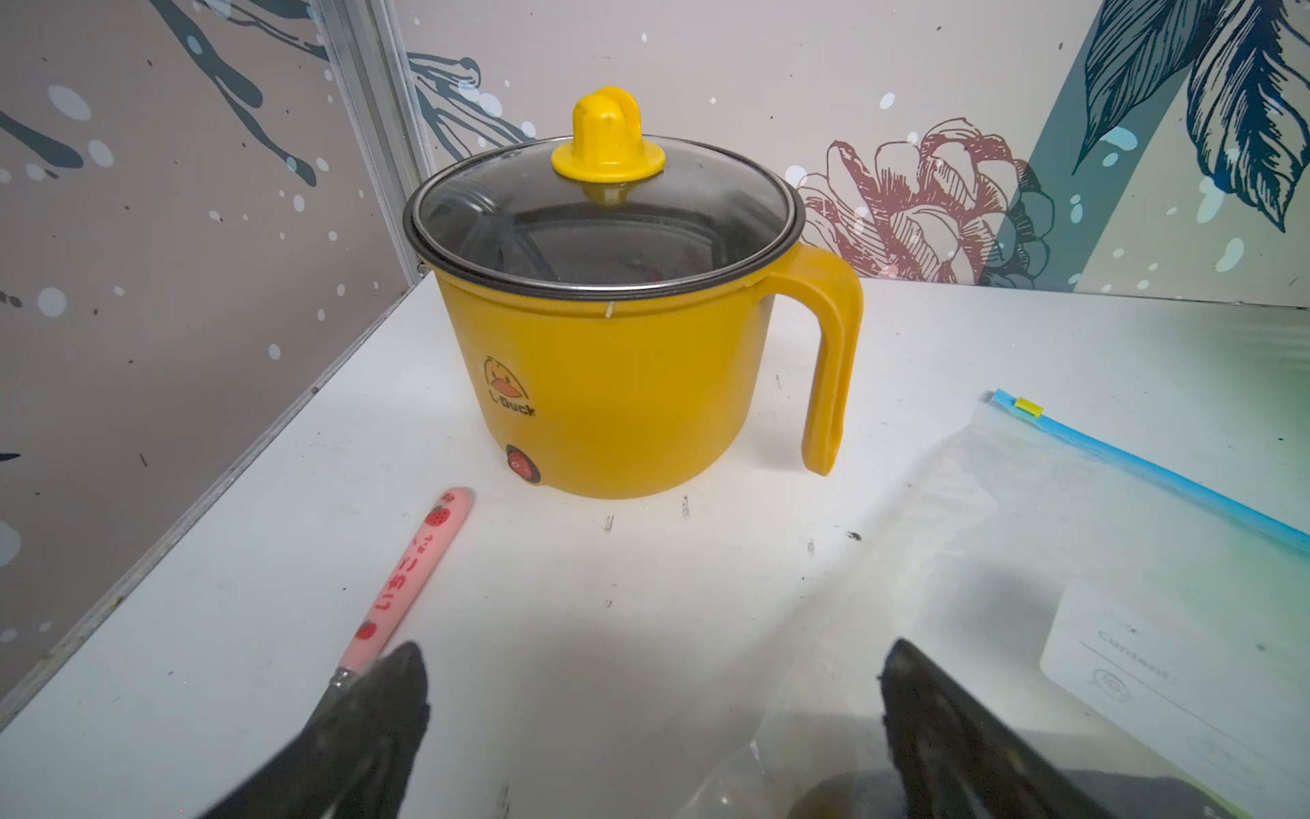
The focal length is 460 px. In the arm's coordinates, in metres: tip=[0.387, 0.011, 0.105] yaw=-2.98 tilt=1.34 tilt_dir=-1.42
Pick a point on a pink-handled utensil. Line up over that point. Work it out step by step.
Pink-handled utensil: pixel (430, 544)
Where the gripper would land: (646, 787)
Offset right in the picture ≈ -0.098 m
Offset up in the picture ≈ 0.081 m
Picture right, in the arm's axes = (cos(yaw), sin(yaw)) = (cos(-2.98), sin(-2.98)) = (-0.987, -0.161)
Picture up, in the arm's axes = (-sin(yaw), cos(yaw)) = (0.161, -0.987)
Move = offset right × picture right + offset up × picture up = -0.098 × (-0.987, -0.161) + 0.081 × (0.161, -0.987) = (0.110, -0.064) m
New position = tip + move = (0.387, 0.011) + (0.110, -0.064) = (0.497, -0.053) m
Length of the move = √(0.110² + (-0.064)²) = 0.127 m
Lined up before moving (within 0.02 m)? 0.127 ≥ 0.02, so no
